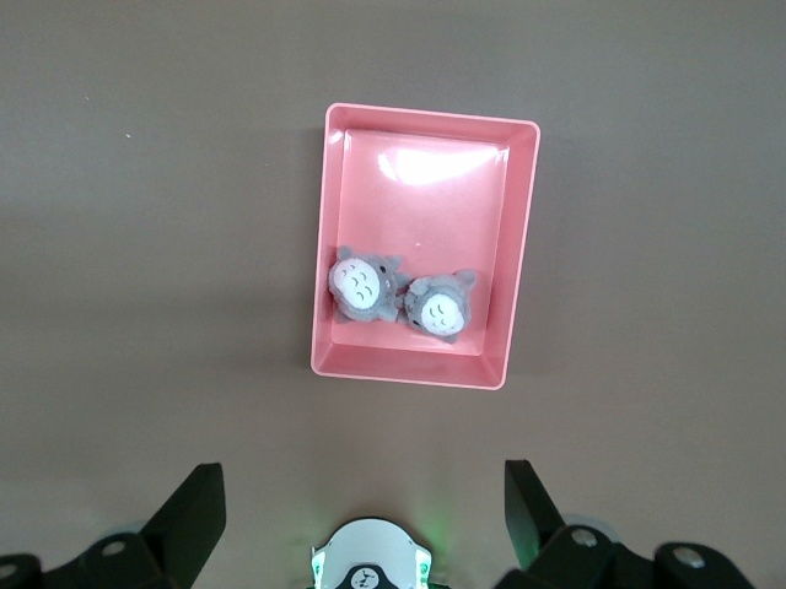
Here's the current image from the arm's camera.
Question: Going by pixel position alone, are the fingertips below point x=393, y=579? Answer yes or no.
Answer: No

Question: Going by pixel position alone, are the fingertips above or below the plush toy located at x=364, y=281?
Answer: Below

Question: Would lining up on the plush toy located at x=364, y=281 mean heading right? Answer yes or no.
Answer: No

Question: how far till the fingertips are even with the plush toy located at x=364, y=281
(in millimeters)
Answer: 436 mm

